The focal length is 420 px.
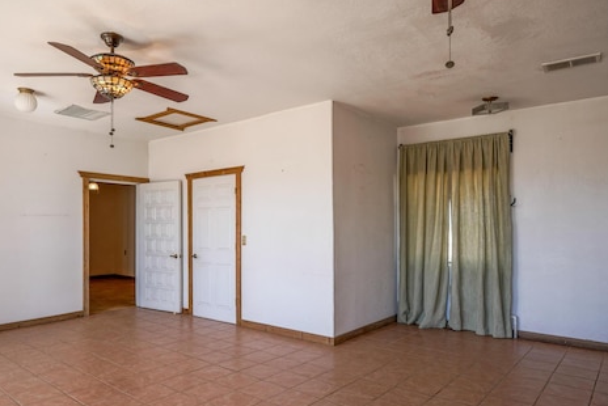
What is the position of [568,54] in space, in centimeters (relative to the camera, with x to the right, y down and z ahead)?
(224, -125, 380)

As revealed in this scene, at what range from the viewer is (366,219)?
5555 millimetres

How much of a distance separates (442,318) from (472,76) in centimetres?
316

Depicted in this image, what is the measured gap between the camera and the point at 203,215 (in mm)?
6238

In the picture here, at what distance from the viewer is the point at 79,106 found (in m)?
5.08

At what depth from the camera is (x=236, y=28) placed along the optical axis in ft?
10.4

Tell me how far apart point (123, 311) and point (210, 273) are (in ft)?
5.95

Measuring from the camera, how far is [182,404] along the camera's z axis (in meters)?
3.12

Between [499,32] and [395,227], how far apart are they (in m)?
3.30

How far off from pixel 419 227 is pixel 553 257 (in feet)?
5.29

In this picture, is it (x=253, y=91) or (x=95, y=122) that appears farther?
(x=95, y=122)

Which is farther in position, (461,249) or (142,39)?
(461,249)

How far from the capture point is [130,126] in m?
6.00

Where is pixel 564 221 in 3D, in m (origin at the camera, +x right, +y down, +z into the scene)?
(3.08, 0.24, 5.13)

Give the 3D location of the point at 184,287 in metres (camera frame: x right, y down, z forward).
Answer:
(-1.90, 1.34, 6.44)

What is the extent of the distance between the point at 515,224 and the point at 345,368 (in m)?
2.98

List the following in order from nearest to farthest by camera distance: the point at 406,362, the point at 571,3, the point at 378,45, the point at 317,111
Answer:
the point at 571,3
the point at 378,45
the point at 406,362
the point at 317,111

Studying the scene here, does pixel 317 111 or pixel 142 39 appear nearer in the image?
pixel 142 39

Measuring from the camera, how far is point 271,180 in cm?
546

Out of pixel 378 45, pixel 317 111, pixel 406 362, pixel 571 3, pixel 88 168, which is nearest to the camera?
pixel 571 3

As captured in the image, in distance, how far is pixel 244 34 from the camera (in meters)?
3.27

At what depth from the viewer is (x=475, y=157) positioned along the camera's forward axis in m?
5.65

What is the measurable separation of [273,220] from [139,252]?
2.90 metres
